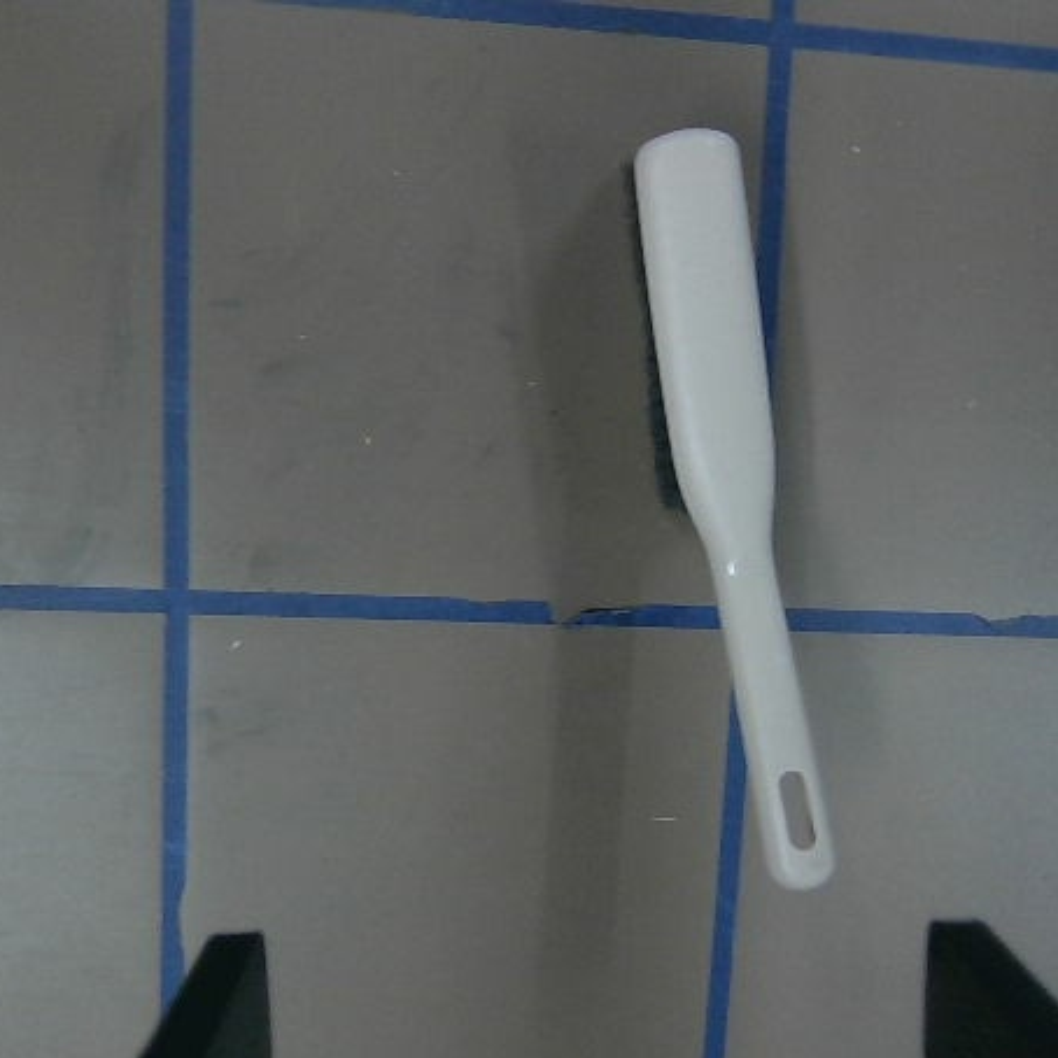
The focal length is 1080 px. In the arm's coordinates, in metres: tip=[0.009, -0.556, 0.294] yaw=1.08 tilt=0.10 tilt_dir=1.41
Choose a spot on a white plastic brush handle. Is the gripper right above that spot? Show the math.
White plastic brush handle: at (688, 180)
Going straight down, the gripper lands at: (475, 655)
Error right in the picture ≈ 0.076 m
Error up in the picture ≈ 0.181 m
Picture right, in the arm's axes = (cos(yaw), sin(yaw)) = (cos(1.08), sin(1.08)) = (0.471, 0.882)
Picture up, in the arm's axes = (-sin(yaw), cos(yaw)) = (-0.882, 0.471)
Move = error right * picture right + error up * picture up = 0.076 * (0.471, 0.882) + 0.181 * (-0.882, 0.471) = (-0.124, 0.152) m
New position = tip + move = (0.009, -0.556) + (-0.124, 0.152) = (-0.115, -0.404) m
Length of the move = sqrt((-0.124)^2 + 0.152^2) = 0.196 m
Lined up (within 0.02 m)? 0.196 >= 0.02, so no
